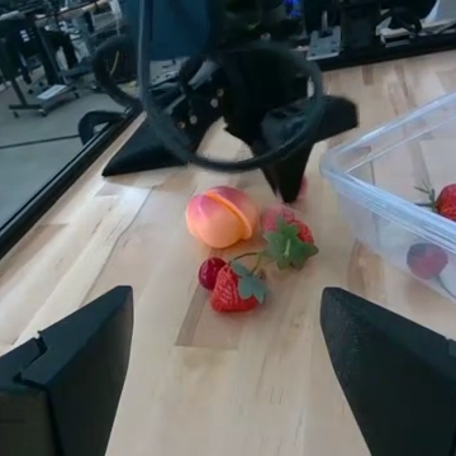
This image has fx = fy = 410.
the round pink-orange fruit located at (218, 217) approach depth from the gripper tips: 8.7 inches
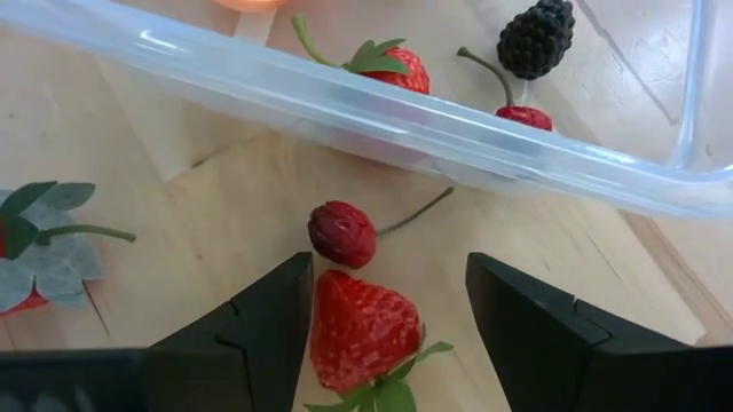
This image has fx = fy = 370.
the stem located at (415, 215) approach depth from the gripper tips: 1.0 inches
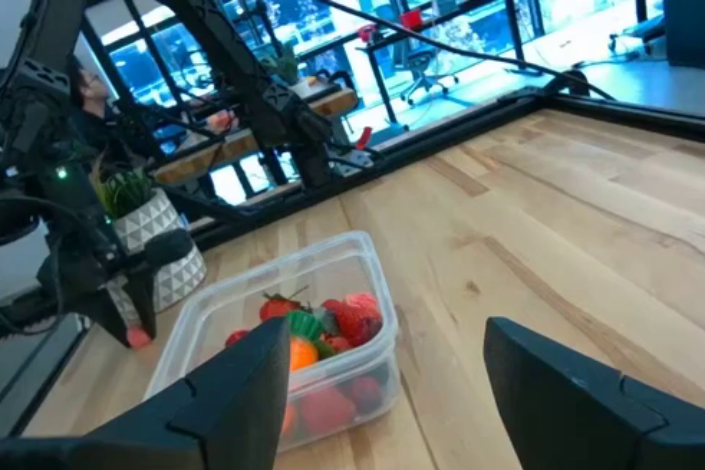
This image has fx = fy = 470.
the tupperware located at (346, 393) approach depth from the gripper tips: 6.0 inches
